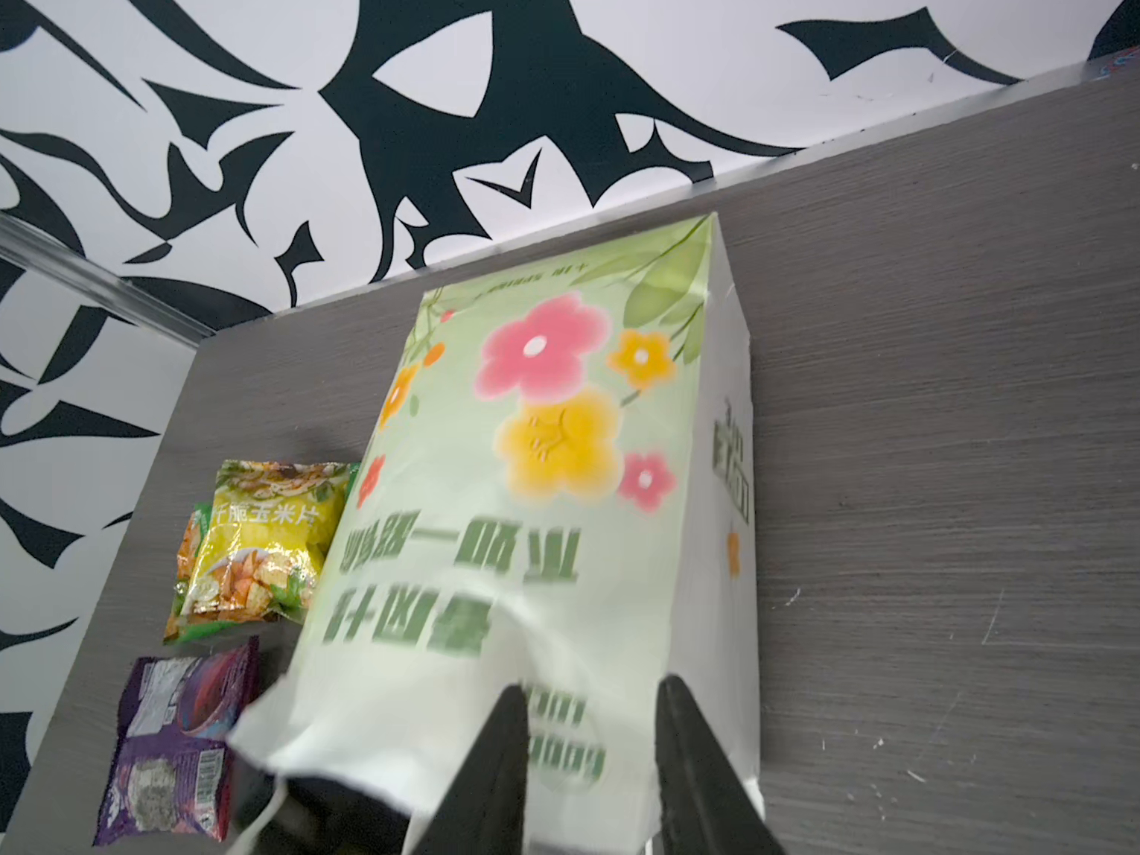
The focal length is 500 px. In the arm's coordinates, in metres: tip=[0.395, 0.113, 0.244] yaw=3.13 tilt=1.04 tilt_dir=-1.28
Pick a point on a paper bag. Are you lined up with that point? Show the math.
Paper bag: at (542, 549)
Where the gripper would land if lowered vertically: (774, 698)
Error right in the picture ≈ -0.062 m
Error up in the picture ≈ 0.051 m
Picture right, in the arm's axes = (cos(yaw), sin(yaw)) = (cos(3.13), sin(3.13)) = (-1.000, 0.012)
Picture up, in the arm's axes = (-sin(yaw), cos(yaw)) = (-0.012, -1.000)
Move = error right · picture right + error up · picture up = -0.062 · (-1.000, 0.012) + 0.051 · (-0.012, -1.000) = (0.061, -0.052) m
New position = tip + move = (0.395, 0.113) + (0.061, -0.052) = (0.456, 0.061) m
Distance to move = √(0.061² + (-0.052)²) = 0.080 m
Lined up (within 0.02 m)? 0.080 ≥ 0.02, so no
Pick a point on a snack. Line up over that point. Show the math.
Snack: at (278, 506)
Where the gripper would land if lowered vertically: (774, 698)
Error right in the picture ≈ -0.370 m
Error up in the picture ≈ 0.138 m
Picture right, in the arm's axes = (cos(yaw), sin(yaw)) = (cos(3.13), sin(3.13)) = (-1.000, 0.012)
Picture up, in the arm's axes = (-sin(yaw), cos(yaw)) = (-0.012, -1.000)
Move = error right · picture right + error up · picture up = -0.370 · (-1.000, 0.012) + 0.138 · (-0.012, -1.000) = (0.368, -0.142) m
New position = tip + move = (0.395, 0.113) + (0.368, -0.142) = (0.763, -0.029) m
Distance to move = √(0.368² + (-0.142)²) = 0.394 m
Already lined up (within 0.02 m)? 0.394 ≥ 0.02, so no
